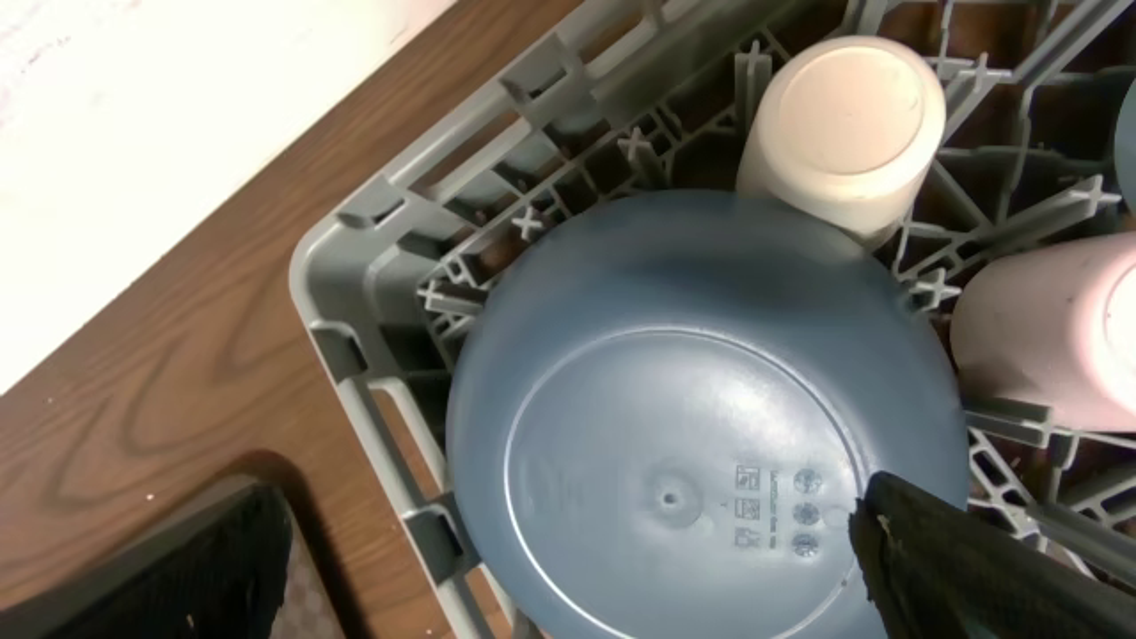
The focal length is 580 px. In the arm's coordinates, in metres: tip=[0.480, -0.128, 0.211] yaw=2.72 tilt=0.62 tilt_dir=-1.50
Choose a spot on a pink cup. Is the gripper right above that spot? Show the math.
Pink cup: at (1042, 325)
Going straight down, the gripper lands at: (657, 457)
Gap right in the picture ≈ 0.117 m
Gap up in the picture ≈ 0.043 m
Picture right, in the arm's axes = (cos(yaw), sin(yaw)) = (cos(2.72), sin(2.72)) = (-0.912, 0.409)
Picture up, in the arm's axes = (-sin(yaw), cos(yaw)) = (-0.409, -0.912)
Move = gap right * picture right + gap up * picture up = 0.117 * (-0.912, 0.409) + 0.043 * (-0.409, -0.912) = (-0.124, 0.009) m
Target = tip + move = (0.480, -0.128) + (-0.124, 0.009) = (0.356, -0.119) m
Distance to move = sqrt((-0.124)^2 + 0.009^2) = 0.124 m
Lined up (within 0.02 m)? 0.124 >= 0.02, so no
